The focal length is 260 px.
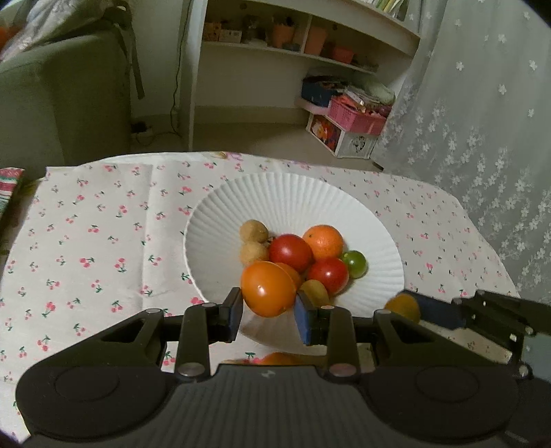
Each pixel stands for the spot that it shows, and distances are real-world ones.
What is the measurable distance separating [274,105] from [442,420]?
143.8 cm

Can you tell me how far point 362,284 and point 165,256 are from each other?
0.193 m

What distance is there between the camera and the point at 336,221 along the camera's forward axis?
28.6 centimetres

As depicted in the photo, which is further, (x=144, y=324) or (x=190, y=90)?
(x=190, y=90)

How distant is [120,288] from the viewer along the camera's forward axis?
0.206m

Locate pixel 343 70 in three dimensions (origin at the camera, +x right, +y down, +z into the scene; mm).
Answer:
(425, -921, 1168)

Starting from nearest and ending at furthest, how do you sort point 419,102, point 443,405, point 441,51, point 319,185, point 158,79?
point 443,405, point 319,185, point 441,51, point 419,102, point 158,79

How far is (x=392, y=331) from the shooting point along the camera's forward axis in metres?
0.077

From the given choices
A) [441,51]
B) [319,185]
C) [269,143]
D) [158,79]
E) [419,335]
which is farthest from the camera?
[269,143]

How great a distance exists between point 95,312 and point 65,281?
0.175 feet

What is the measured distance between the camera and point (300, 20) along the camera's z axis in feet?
2.696

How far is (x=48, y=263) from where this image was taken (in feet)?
0.650

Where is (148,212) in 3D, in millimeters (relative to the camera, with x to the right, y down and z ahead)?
(-138, -28, 275)

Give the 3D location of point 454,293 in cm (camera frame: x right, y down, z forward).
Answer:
(25.7, 7.9, 27.7)

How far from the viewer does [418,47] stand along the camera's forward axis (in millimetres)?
753

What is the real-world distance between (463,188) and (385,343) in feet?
3.163

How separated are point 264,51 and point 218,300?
124.3 cm

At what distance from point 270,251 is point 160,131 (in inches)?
42.89

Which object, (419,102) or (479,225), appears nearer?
(479,225)

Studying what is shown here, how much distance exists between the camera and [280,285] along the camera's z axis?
5.54 inches

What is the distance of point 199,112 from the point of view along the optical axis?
1139mm

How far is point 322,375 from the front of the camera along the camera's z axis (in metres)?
0.061

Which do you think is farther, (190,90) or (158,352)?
(190,90)
